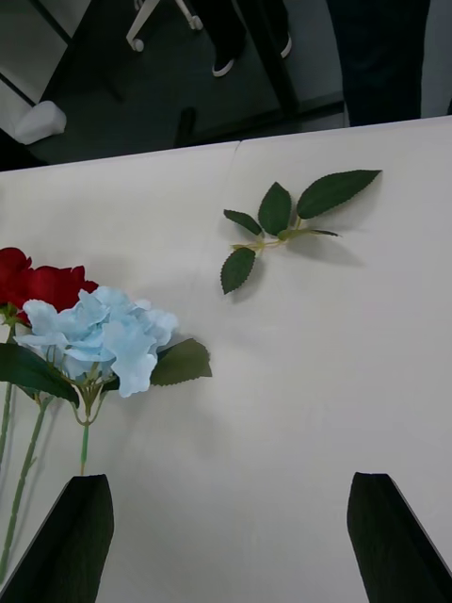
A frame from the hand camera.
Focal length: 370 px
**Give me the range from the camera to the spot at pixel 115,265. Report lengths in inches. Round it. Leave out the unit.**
17

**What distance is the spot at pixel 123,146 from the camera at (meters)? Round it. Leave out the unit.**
1.77

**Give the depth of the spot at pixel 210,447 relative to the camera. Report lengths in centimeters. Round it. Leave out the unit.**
30

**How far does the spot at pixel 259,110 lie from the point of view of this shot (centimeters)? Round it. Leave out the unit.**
142

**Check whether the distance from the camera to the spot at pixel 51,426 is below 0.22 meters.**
No.

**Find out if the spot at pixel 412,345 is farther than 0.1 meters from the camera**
Yes.

